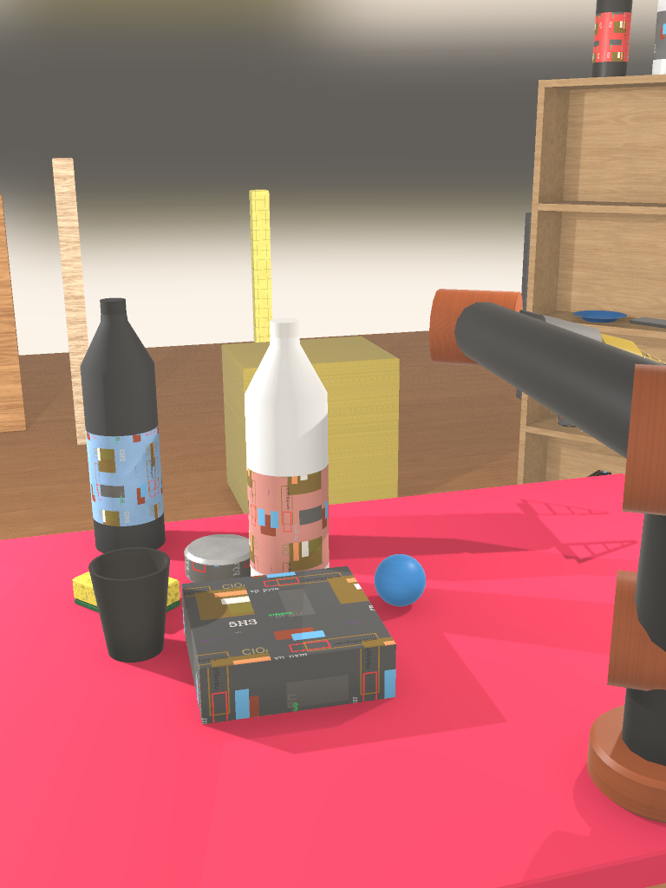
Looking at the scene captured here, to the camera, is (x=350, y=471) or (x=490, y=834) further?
(x=350, y=471)

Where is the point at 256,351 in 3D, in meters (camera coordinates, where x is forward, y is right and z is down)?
(3.021, -0.241, -0.290)

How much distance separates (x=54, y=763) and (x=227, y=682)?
0.155 meters

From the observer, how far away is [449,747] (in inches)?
31.81

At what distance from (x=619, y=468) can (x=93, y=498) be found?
196.4 centimetres

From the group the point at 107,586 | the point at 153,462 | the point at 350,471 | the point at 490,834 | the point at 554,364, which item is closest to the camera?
the point at 490,834

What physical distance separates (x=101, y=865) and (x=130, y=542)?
1.783 feet

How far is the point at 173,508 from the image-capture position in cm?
305.3

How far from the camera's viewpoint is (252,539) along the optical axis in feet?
3.429

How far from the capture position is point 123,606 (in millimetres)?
917

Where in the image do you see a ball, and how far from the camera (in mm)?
(400, 580), 1025 mm

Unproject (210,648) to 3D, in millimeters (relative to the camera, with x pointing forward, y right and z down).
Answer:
(858, -110, 182)

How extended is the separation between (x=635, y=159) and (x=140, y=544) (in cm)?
193.1

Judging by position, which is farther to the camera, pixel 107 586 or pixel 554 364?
pixel 107 586

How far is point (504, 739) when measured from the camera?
0.818 meters

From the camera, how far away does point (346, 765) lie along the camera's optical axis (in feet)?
2.575

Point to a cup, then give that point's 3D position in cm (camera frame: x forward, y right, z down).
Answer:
(132, 601), at (91.5, -19.1, 15.0)

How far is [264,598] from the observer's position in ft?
3.119

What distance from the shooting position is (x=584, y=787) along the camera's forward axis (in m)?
0.756
